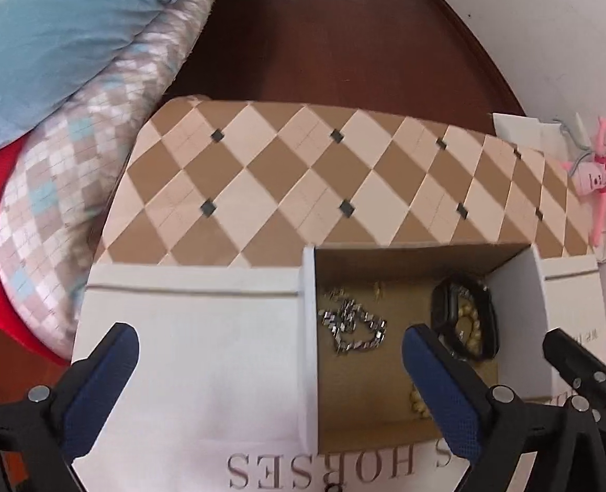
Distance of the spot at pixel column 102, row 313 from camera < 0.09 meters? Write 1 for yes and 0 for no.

0

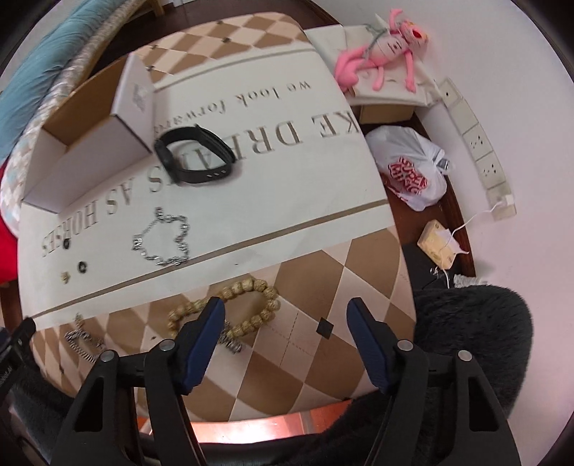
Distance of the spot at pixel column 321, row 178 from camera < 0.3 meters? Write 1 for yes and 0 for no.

1

